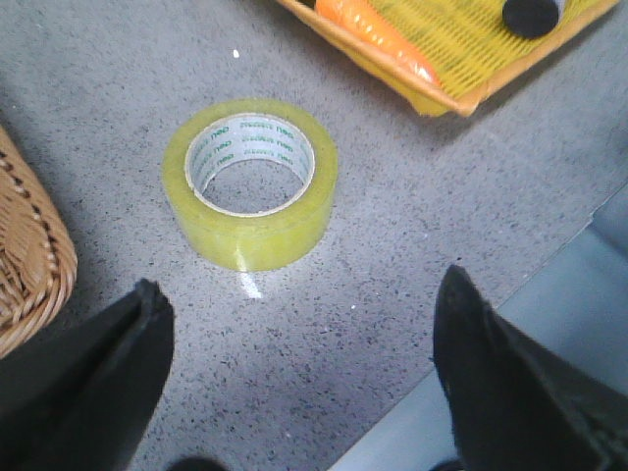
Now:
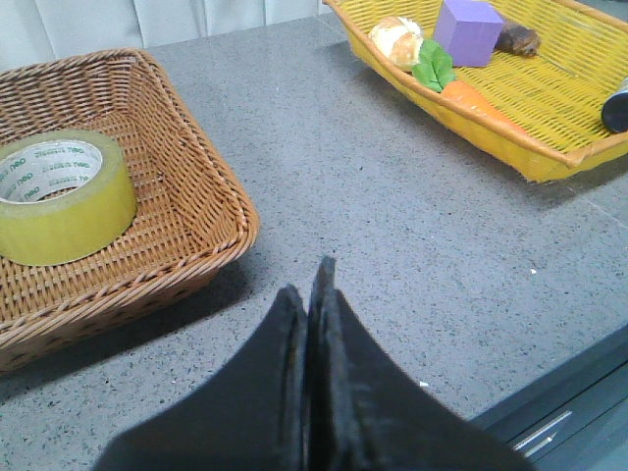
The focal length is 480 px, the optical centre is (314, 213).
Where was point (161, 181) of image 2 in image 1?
out of view
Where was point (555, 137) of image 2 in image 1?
[451, 46]
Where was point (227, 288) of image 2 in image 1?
[65, 318]
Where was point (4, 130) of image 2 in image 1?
out of view
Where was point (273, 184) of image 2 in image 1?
[115, 151]
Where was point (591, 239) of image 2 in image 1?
[486, 184]
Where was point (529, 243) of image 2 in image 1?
[421, 198]
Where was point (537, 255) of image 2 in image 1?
[429, 213]
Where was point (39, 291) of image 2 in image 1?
out of view
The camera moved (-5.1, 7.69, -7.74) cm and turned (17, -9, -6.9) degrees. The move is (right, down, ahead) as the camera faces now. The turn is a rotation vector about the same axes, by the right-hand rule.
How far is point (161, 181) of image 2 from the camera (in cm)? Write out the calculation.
In image 1: out of view, so can't triangulate
Depth ≈ 44.3 cm
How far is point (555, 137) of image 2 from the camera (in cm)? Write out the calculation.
In image 1: (451, 46)
Lens distortion: small
Corrected for the turn = (451, 46) rotated by (-17, 9, 6.9) degrees = (539, 211)
Shift in y = 211 − 137 = 74 px
Pixels from centre = 211 − 213 = -2 px
Depth = (focal length × move down − pixels from centre × move ahead) / shift = (480 × 7.69 − (-2) × (-7.74)) / 74 = (3691.2 − 15.48) / 74 = 3675.72 / 74 = 49.7 cm
